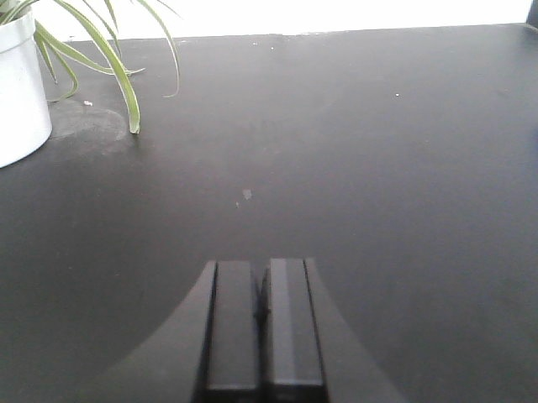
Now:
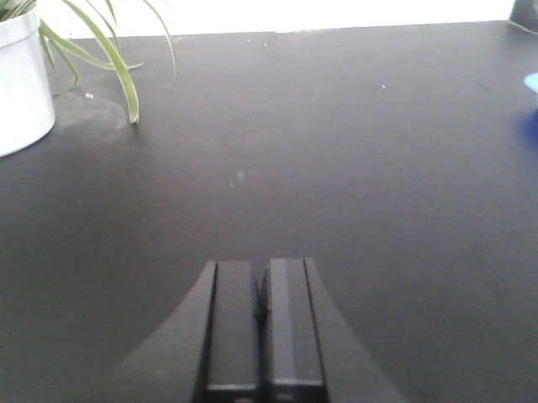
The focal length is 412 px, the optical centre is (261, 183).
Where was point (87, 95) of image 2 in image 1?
[85, 102]
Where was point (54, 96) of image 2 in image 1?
[51, 103]
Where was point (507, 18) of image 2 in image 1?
[523, 21]
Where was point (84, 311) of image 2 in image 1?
[77, 350]
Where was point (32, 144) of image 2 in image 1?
[26, 156]
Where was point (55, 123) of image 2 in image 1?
[52, 133]
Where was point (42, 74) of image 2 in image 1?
[37, 82]
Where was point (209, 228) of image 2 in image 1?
[214, 253]
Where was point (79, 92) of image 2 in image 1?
[78, 99]
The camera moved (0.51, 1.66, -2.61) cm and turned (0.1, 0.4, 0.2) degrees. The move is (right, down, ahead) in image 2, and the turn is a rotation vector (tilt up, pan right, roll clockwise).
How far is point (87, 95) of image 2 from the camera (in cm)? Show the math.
In image 1: (85, 102)
Lens distortion: small
Corrected for the turn = (85, 102) rotated by (-0.1, -0.4, -0.2) degrees = (81, 103)
Disparity in y = 103 - 95 = 8 px, too small to triangulate
Depth by eye ≈ 57.3 cm
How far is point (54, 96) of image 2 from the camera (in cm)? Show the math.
In image 1: (51, 103)
Lens distortion: small
Corrected for the turn = (51, 103) rotated by (-0.1, -0.4, -0.2) degrees = (47, 104)
Disparity in y = 104 - 96 = 8 px, too small to triangulate
Depth by eye ≈ 57.6 cm
